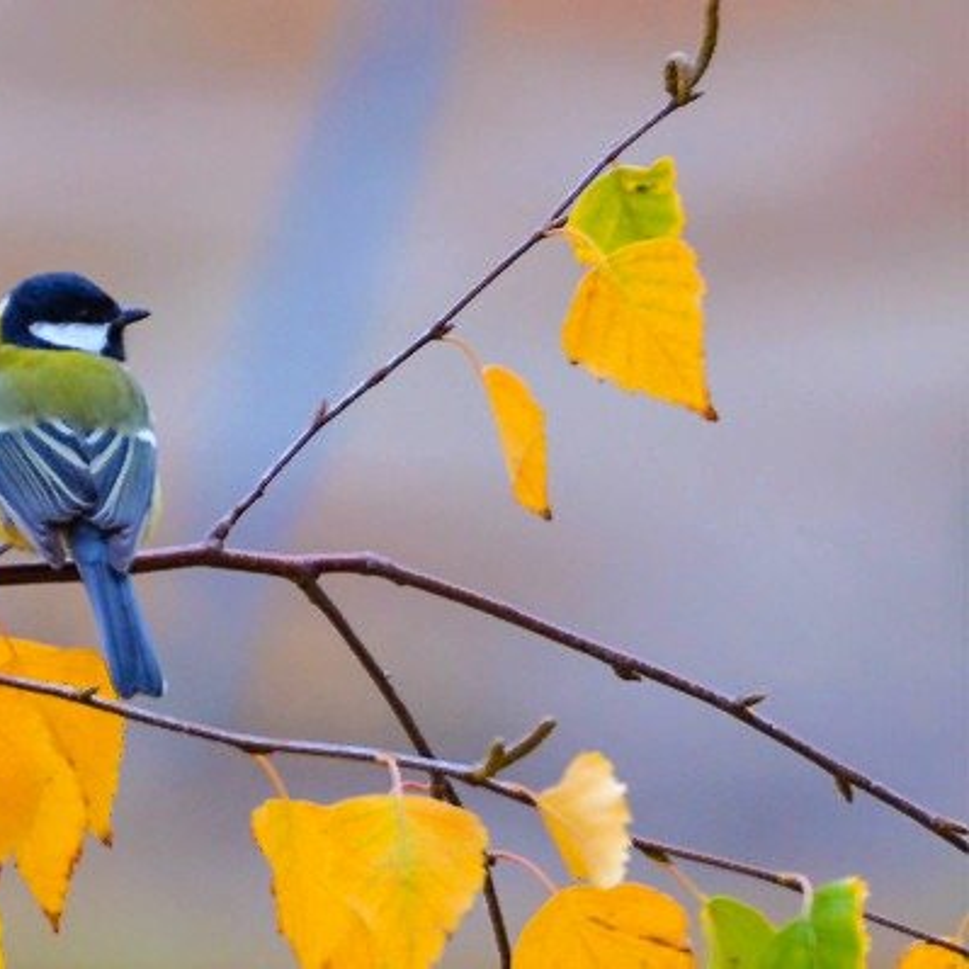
measured depth of the great tit: 953 millimetres
